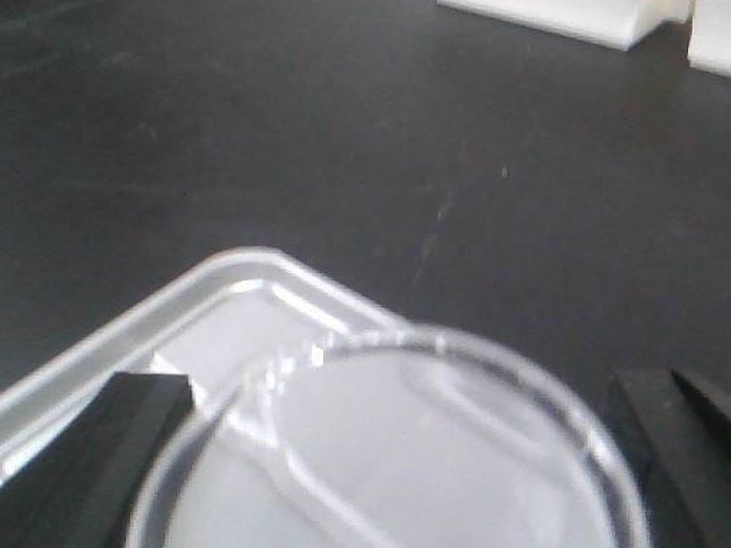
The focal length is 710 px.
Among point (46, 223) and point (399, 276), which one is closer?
point (399, 276)

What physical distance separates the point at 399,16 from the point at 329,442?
32.5 cm

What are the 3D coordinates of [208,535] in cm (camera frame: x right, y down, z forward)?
(-2.0, 3.4, 9.5)

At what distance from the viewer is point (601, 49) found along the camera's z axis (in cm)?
38.9

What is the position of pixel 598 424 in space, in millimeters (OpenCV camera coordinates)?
(34, 22, 103)

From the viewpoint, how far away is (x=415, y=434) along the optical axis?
20.1 cm

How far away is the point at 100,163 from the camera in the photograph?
30.7 cm

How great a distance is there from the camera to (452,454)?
0.197m

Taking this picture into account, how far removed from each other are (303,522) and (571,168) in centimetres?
18.5

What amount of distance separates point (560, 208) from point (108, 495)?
0.722ft

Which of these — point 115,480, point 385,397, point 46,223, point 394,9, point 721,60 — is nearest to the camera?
point 115,480

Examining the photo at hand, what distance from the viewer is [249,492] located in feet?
0.596

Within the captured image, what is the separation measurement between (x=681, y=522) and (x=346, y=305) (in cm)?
14.7

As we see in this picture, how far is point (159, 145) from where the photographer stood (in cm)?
31.9

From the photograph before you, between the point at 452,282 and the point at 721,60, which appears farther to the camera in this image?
the point at 721,60

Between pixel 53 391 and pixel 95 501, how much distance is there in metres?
0.134

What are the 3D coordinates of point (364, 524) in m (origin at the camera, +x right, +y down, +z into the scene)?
(0.000, 0.063, 0.184)

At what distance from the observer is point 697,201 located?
0.271m

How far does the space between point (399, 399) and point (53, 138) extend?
218 mm

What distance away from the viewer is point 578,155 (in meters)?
0.302

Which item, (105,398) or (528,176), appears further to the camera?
(528,176)

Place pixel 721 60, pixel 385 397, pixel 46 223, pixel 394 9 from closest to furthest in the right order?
pixel 385 397 → pixel 46 223 → pixel 721 60 → pixel 394 9

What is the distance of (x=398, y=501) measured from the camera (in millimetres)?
188
